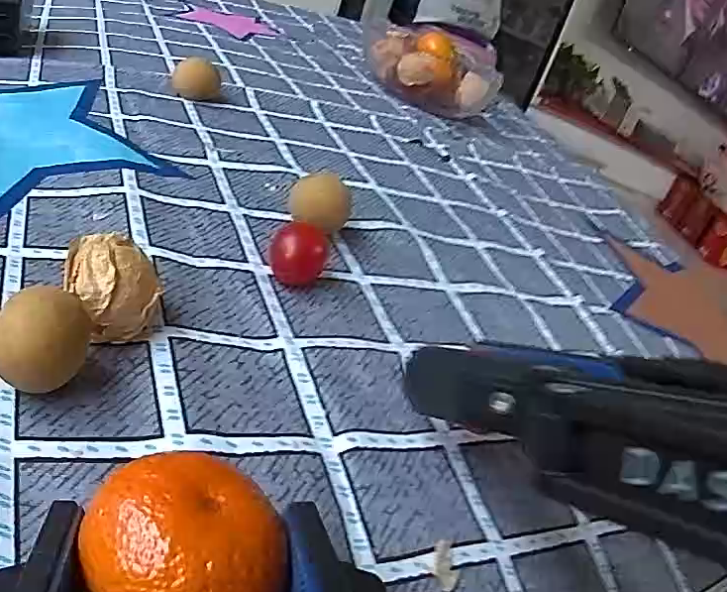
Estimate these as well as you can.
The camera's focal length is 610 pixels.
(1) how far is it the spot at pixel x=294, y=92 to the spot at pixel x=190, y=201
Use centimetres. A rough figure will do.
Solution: 19 centimetres
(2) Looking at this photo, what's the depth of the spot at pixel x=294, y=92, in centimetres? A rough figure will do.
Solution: 39 centimetres
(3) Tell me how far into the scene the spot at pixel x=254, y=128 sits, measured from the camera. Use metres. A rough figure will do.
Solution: 0.32 metres
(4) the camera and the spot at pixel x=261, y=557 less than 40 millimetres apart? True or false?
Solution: false
